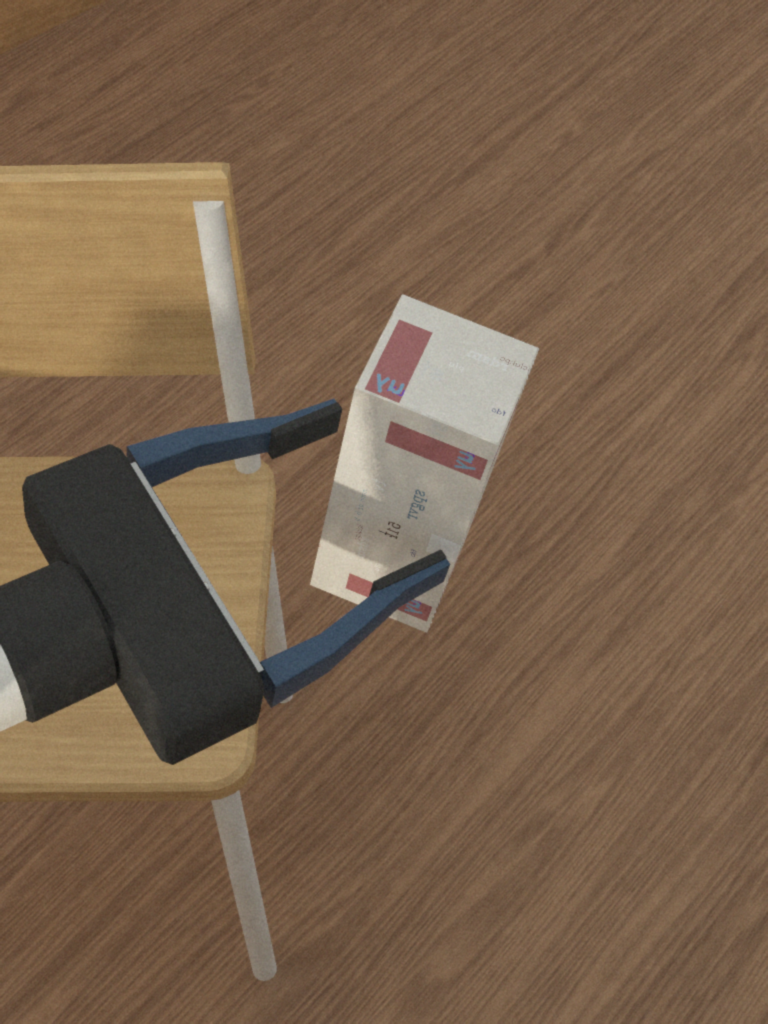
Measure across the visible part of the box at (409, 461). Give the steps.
True size ~ 7.3 cm
Edge pixels: (344, 436), (483, 490)
Size in pixels = sqrt((483 - 344)**2 + (490 - 436)**2) = 149 px
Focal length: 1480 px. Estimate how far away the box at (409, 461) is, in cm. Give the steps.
Depth = focal length * true size / size in pixels = 1480 * 7.3 / 149 = 72.5 cm
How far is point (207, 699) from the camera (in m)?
0.678
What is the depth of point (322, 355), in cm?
238.9
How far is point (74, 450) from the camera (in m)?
2.271
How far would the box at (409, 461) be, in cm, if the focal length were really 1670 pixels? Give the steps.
Depth = focal length * true size / size in pixels = 1670 * 7.3 / 149 = 81.8 cm
